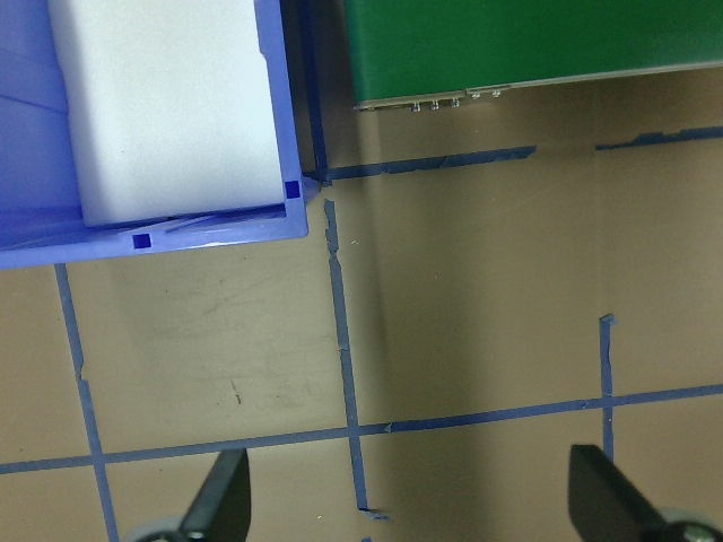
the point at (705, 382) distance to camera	48.7 cm
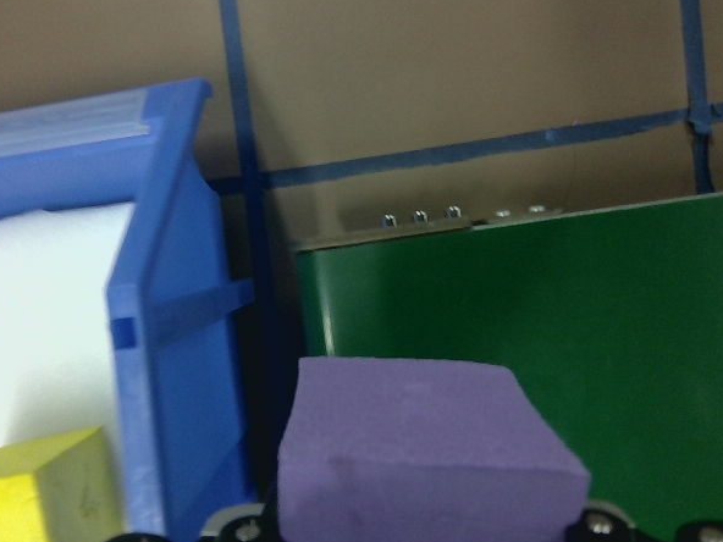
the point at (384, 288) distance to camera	24.1 cm
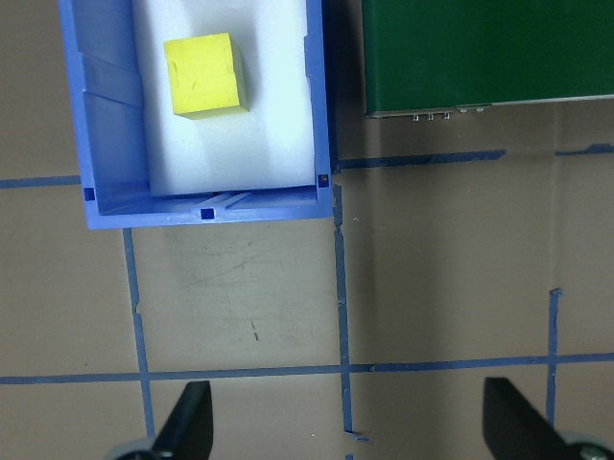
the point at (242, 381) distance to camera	53.3 cm
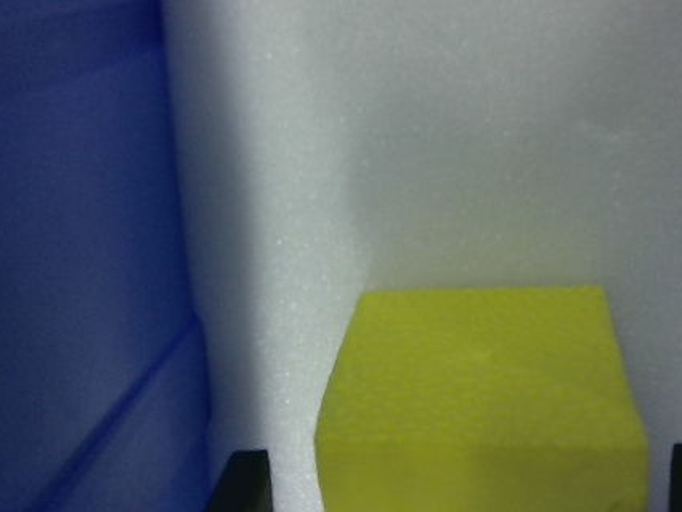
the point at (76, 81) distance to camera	14.9 cm
